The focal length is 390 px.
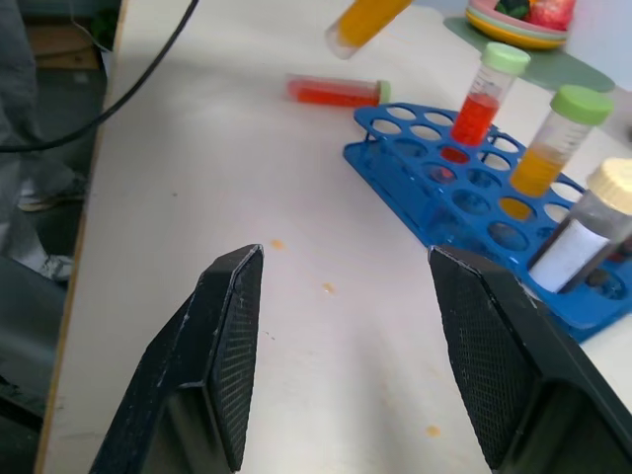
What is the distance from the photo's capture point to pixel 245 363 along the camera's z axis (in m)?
0.078

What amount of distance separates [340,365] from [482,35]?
2.466ft

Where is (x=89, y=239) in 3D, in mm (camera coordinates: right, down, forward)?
(-144, 3, 249)

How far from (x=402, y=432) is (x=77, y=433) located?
153 mm

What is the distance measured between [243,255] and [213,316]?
0.95 inches

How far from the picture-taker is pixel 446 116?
36.5cm

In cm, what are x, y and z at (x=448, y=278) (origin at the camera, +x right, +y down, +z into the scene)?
(3.2, 1.0, 9.0)

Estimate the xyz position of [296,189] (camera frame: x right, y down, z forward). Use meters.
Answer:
(-0.012, -0.038, 0.316)

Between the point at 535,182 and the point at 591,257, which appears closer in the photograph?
the point at 591,257

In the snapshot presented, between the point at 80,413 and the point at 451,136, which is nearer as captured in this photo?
the point at 80,413

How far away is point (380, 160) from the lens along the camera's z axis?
12.35 inches

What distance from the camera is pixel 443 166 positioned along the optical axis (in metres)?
0.297

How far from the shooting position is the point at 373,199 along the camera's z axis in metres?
0.324

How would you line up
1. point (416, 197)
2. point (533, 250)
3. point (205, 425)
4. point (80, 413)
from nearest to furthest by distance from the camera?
1. point (205, 425)
2. point (80, 413)
3. point (533, 250)
4. point (416, 197)

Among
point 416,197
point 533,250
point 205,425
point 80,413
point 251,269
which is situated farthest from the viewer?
point 416,197

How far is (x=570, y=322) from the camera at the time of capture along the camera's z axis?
0.698 ft

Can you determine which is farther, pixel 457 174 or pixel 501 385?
pixel 457 174

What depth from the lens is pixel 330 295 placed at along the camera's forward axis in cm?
24.6

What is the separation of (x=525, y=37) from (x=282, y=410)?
75.3cm

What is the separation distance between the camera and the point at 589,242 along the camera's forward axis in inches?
7.69

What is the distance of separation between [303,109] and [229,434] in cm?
37.8

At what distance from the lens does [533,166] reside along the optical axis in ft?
0.906

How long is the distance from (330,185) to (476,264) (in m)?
0.251
